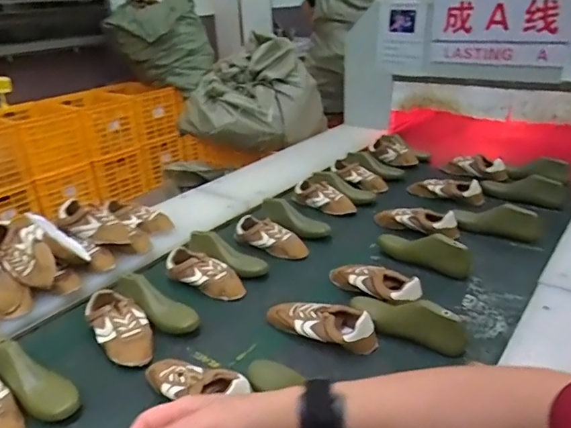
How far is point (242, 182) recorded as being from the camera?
195.0 cm

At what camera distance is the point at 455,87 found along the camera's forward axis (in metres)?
2.130

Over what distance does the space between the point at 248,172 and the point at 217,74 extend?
0.522 meters

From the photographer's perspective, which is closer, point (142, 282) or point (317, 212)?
point (142, 282)

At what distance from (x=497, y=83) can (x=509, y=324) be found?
1.559 m

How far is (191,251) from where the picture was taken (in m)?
1.265

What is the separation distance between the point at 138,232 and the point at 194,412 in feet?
3.209

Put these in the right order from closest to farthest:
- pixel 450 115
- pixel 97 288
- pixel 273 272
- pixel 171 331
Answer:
1. pixel 171 331
2. pixel 97 288
3. pixel 273 272
4. pixel 450 115

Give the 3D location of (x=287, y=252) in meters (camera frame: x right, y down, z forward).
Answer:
(0.005, 0.106, 1.330)

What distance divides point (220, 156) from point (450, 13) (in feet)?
4.058

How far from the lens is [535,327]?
1.002m

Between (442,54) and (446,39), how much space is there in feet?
0.238

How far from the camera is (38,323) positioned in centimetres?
104.0

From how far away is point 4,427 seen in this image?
0.800 m

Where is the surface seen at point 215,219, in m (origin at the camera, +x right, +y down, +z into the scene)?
(-0.226, 0.016, 1.556)

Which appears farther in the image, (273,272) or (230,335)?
(273,272)

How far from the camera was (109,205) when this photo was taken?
56.29 inches

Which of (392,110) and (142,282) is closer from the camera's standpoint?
(142,282)

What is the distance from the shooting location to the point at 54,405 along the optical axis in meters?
0.825

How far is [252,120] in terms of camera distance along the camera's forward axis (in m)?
2.081

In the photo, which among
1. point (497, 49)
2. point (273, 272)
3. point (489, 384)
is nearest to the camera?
point (489, 384)

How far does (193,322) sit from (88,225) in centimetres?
46.1

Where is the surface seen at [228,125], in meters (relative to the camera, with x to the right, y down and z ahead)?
(-0.239, -0.371, 2.031)
